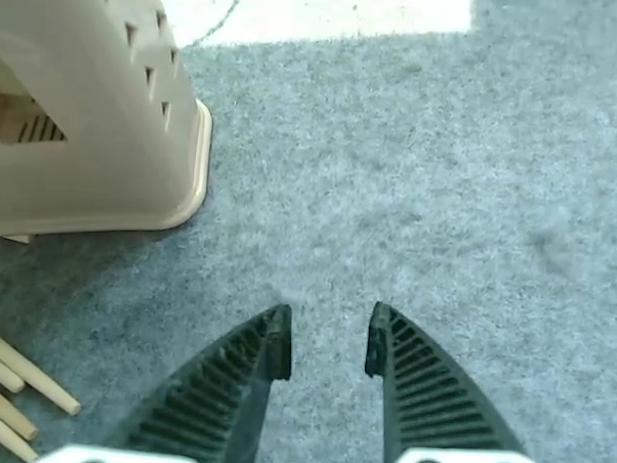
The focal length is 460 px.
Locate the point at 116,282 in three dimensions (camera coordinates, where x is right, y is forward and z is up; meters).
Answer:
(-0.079, 0.193, -0.021)

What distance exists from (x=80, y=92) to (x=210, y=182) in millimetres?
84

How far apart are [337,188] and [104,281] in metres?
0.105

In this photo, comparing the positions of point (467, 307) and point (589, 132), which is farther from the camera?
point (589, 132)

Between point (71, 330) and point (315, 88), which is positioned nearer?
point (71, 330)

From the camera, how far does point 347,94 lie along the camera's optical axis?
0.227 meters

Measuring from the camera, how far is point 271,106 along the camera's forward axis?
22.7 centimetres

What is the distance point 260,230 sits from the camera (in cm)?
19.8

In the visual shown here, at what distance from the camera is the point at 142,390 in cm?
17.3

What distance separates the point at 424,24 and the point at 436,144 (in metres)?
0.078

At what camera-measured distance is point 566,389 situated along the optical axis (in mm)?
161

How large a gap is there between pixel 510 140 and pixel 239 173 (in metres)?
0.124

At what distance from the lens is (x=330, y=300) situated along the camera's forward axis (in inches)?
7.16

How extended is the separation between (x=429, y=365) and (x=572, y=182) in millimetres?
136

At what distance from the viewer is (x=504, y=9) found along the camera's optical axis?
24.5 centimetres

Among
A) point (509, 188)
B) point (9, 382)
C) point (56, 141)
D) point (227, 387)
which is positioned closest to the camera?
point (227, 387)

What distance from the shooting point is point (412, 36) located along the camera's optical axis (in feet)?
0.790

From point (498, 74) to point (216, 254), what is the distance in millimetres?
161

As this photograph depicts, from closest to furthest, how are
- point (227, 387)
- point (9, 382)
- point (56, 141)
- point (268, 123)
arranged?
point (227, 387), point (56, 141), point (9, 382), point (268, 123)

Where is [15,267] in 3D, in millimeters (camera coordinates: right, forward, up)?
(-123, 199, -15)

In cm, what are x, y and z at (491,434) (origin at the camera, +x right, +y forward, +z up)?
(3.3, 8.3, -3.7)

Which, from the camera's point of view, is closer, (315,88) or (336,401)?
(336,401)

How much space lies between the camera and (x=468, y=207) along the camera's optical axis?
0.195 meters
